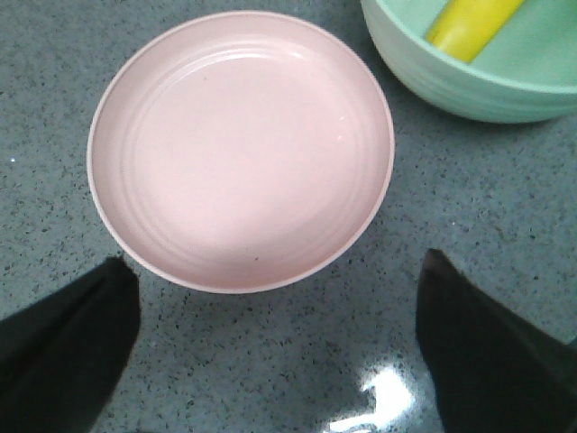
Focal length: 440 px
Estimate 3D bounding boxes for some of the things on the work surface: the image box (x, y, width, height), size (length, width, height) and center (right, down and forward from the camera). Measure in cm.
pink plate: [87, 12, 307, 281]; [19.5, 19.0, 2.6]; [-3.0, -4.8, 29.8] cm

